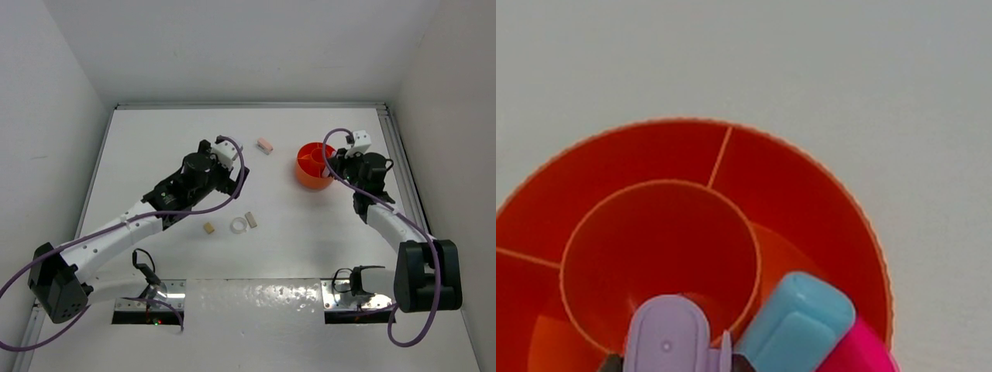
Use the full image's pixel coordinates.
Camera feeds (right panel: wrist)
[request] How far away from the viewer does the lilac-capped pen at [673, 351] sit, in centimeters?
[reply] 11.2 cm
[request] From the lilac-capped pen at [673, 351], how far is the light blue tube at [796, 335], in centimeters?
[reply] 6.9 cm
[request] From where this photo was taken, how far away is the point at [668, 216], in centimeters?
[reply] 22.1 cm
